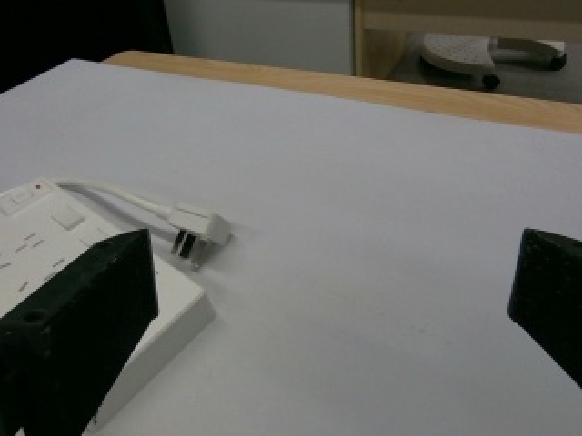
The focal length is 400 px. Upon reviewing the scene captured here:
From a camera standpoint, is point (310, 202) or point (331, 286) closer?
point (331, 286)

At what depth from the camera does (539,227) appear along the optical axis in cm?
26.0

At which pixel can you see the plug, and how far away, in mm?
(199,227), 255 mm

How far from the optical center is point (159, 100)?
0.473 metres

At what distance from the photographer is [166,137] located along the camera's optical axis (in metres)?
0.407

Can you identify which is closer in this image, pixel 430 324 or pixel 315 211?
pixel 430 324

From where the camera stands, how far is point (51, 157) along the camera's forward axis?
406mm

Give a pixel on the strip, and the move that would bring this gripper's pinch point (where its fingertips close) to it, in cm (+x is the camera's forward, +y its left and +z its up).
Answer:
(46, 264), offset (14.2, 16.7, -2.3)

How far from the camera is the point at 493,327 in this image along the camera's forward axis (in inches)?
8.36

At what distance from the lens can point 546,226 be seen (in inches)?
10.26

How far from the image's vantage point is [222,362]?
217 millimetres

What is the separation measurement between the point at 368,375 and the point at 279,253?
0.102 meters

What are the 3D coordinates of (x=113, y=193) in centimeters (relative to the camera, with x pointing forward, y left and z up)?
(30.7, 13.7, 1.9)

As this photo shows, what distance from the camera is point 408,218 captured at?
0.923 feet

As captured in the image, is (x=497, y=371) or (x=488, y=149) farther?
(x=488, y=149)

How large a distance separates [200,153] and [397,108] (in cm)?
20.0

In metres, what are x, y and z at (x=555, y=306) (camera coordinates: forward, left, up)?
(0.080, -0.055, -0.018)

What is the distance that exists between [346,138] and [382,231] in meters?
0.123

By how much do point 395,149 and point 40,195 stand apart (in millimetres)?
293
